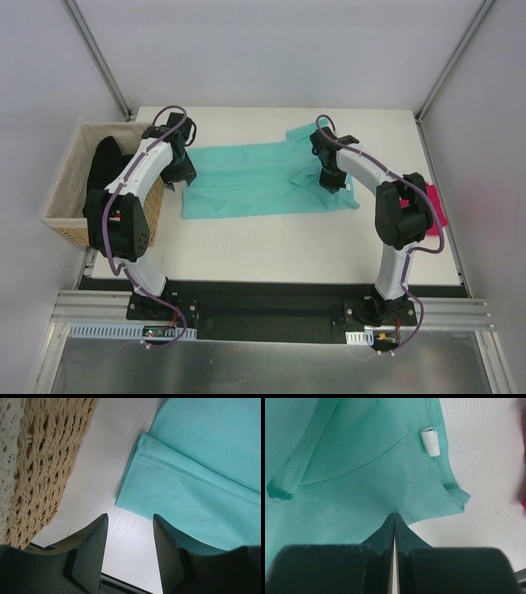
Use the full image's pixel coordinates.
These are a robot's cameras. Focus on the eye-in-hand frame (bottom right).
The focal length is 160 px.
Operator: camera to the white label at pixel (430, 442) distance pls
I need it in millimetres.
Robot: Roughly 163 mm.
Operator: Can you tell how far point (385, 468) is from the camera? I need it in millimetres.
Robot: Roughly 164 mm.
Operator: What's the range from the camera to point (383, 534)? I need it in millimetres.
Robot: Roughly 94 mm.
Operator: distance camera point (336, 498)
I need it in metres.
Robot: Roughly 0.176 m.
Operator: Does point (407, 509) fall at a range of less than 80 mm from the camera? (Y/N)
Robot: N.
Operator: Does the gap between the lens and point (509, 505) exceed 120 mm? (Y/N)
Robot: Y.
